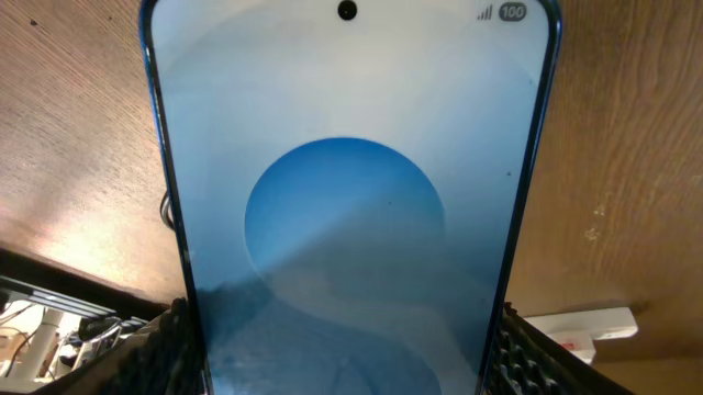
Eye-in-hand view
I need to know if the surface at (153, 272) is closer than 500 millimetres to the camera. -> yep
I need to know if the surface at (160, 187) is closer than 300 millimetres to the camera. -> yep
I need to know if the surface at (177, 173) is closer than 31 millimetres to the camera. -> nope
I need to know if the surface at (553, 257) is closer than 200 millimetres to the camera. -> nope
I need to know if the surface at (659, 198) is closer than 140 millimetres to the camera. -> nope
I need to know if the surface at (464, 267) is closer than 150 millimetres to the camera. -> yep
